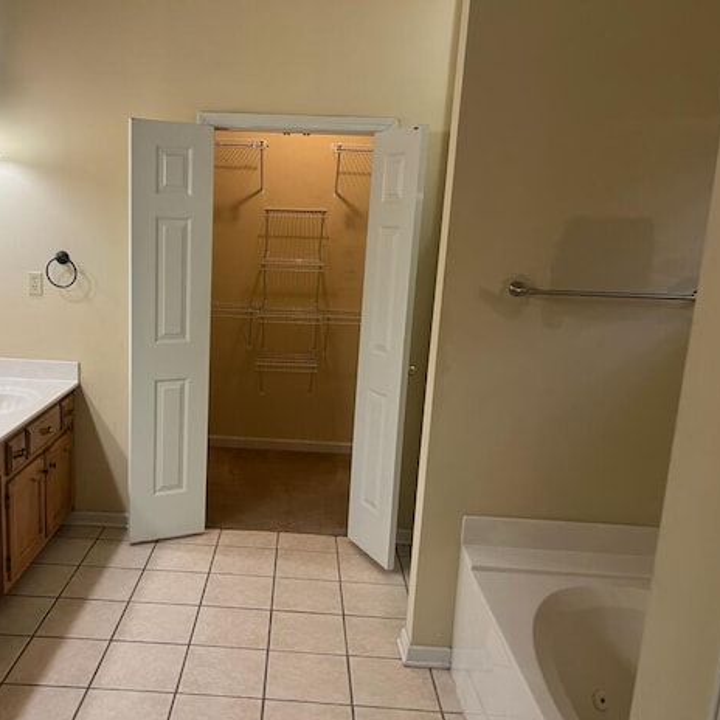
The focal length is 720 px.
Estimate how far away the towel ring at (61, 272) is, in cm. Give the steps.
Opposite edges: (62, 250), (62, 290)
Physical size ≈ 19.9 cm
Size in the image = 290 - 250 = 40 px
Distance from the camera = focal length × physical size / size in the image = 720 × 19.9 / 40 = 358.2 cm
